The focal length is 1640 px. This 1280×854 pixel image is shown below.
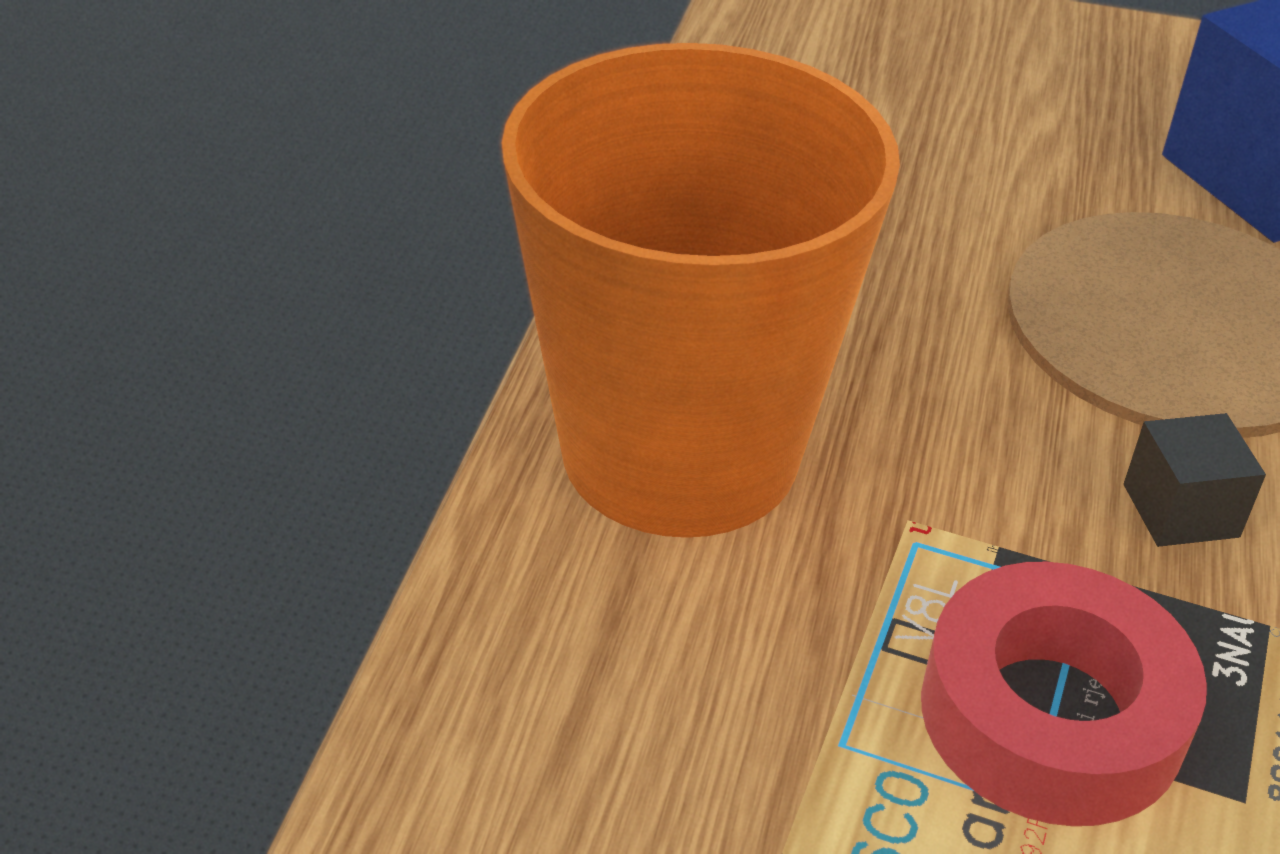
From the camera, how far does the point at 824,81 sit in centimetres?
38.7

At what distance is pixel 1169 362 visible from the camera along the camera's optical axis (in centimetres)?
45.7

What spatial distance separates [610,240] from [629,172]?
0.077 meters

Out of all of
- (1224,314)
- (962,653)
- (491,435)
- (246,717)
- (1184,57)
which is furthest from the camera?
(246,717)

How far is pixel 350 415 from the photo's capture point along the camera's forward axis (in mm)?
1791

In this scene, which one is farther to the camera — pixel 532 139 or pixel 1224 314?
pixel 1224 314

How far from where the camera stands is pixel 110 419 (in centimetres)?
177.5

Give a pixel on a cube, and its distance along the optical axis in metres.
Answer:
(1193,479), 0.396 metres

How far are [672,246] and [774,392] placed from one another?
71 millimetres

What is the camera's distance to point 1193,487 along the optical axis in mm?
397

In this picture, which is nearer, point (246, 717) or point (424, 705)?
point (424, 705)

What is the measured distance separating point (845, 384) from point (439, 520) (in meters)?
0.120

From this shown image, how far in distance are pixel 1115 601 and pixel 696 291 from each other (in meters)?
0.121

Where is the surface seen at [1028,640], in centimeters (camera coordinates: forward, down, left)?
(37.6, 4.9, -8.9)

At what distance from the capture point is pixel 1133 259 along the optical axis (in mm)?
492

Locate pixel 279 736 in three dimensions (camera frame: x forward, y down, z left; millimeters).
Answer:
(1477, 279, 325)

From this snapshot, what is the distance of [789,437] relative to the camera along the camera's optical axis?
39.2cm

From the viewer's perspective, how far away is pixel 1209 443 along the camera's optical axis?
406 millimetres
